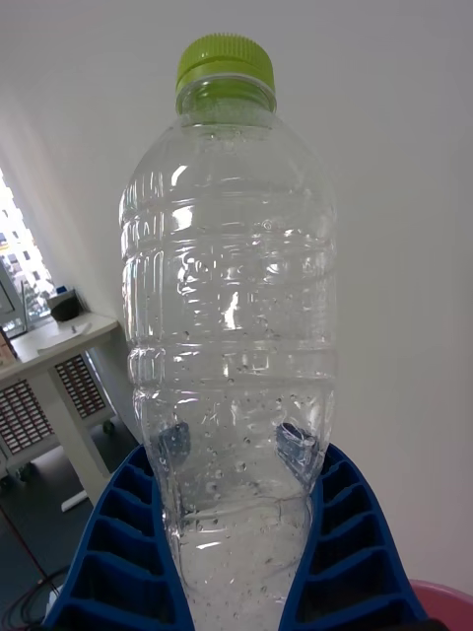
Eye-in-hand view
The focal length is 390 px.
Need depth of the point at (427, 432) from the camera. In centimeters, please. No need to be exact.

approximately 33 cm

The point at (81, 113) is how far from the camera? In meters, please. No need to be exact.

approximately 0.76 m

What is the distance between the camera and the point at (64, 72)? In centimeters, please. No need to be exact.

approximately 75 cm

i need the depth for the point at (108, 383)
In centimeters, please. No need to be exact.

approximately 226 cm

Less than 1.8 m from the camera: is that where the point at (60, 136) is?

yes

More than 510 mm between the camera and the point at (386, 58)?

no

